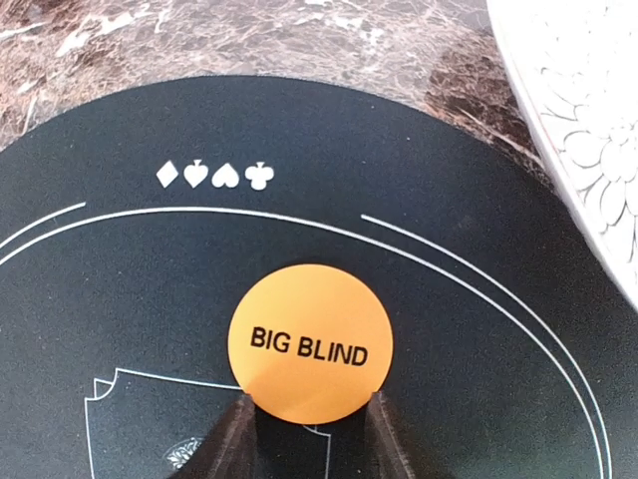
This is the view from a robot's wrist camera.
object width the orange BIG BLIND button	5.0 cm
camera range to the orange BIG BLIND button	10.0 cm
